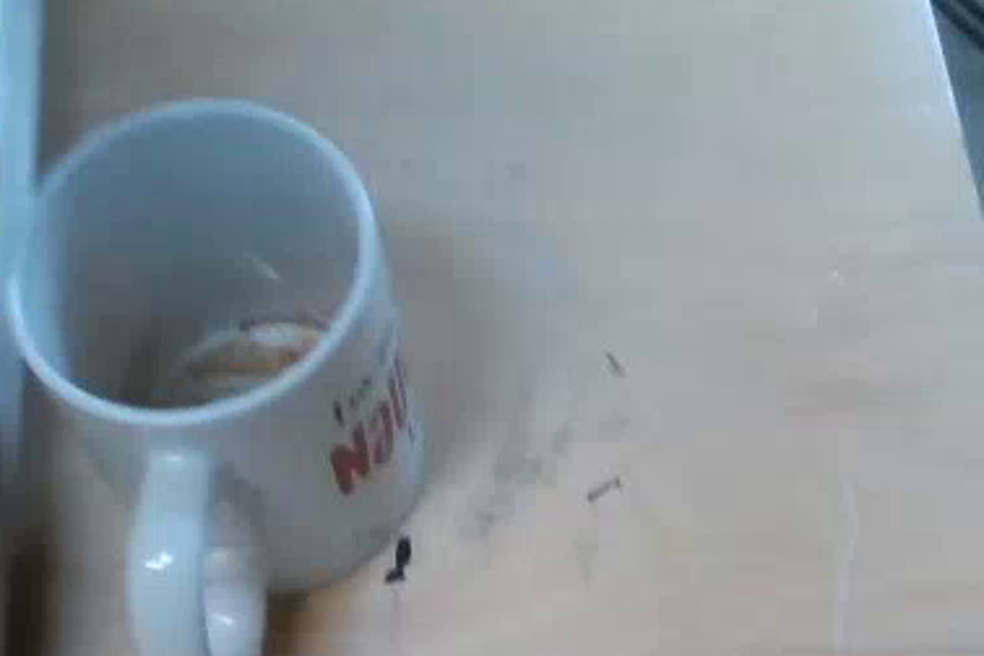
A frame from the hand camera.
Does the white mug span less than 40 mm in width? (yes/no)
No

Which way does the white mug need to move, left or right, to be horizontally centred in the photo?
Right

